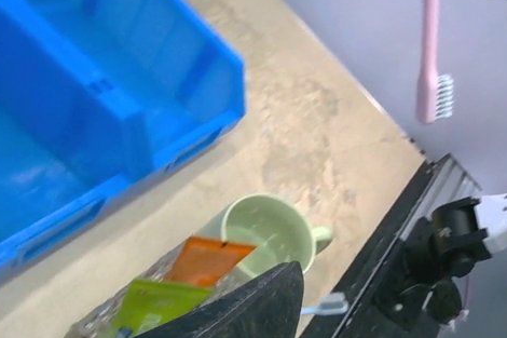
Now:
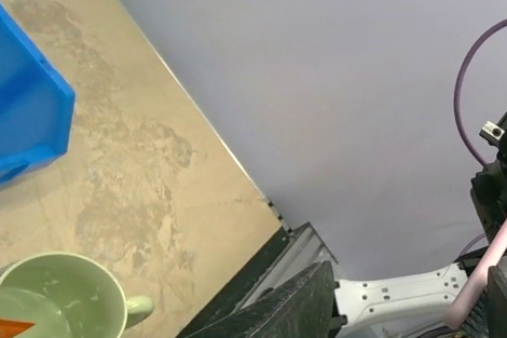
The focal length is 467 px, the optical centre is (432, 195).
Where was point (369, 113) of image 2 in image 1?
[494, 35]
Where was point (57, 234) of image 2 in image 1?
[251, 184]
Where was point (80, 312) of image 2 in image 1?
[279, 243]
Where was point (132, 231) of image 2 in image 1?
[303, 176]
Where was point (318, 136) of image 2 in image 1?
[447, 68]
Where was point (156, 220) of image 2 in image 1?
[320, 165]
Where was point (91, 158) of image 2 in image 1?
[262, 117]
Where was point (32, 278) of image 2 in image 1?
[244, 217]
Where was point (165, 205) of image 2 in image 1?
[325, 151]
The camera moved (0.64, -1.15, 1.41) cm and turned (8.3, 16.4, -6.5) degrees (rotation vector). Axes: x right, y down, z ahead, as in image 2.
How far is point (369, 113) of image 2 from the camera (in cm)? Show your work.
Match in image 1: (494, 35)
Lens distortion: small
Without the rotation = (494, 35) rotated by (-8.3, -16.4, 6.5) degrees = (373, 108)
Shift in y = 108 − 113 = -5 px, too small to triangulate
Depth ≈ 78.1 cm
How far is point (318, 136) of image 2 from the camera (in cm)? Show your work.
Match in image 1: (447, 68)
Lens distortion: small
Without the rotation = (447, 68) rotated by (-8.3, -16.4, 6.5) degrees = (323, 131)
Shift in x = 323 − 318 = 5 px, too small to triangulate
Depth ≈ 80.9 cm
